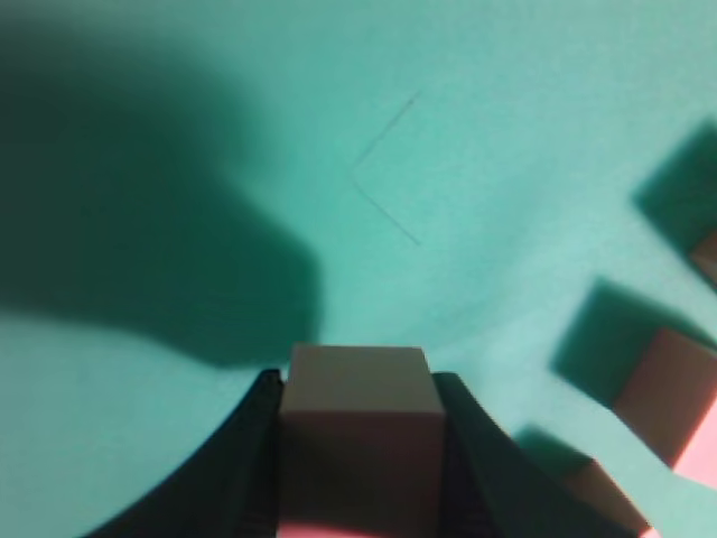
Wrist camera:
Find the depth of the spot at (76, 81). Answer in centimeters. Digits only.
13.6
Depth estimate for the spot at (542, 160), please. Answer in centimeters. Digits only.
15.0
Depth of the spot at (31, 24) from the viewer? Answer in centimeters. Digits only.
13.2
camera to the spot at (537, 123) distance pls
Answer in centimeters. Digits only.
14.7
How far does the spot at (52, 499) sit from the spot at (542, 160)? Answer in centimeters. Digits only.
16.8
Could you work out the distance between the spot at (537, 123) and the spot at (76, 81)? Answer in centimeters. Digits only.
11.7
What's the distance to the spot at (548, 40) from the camera position? Answer in centimeters. Digits only.
14.3
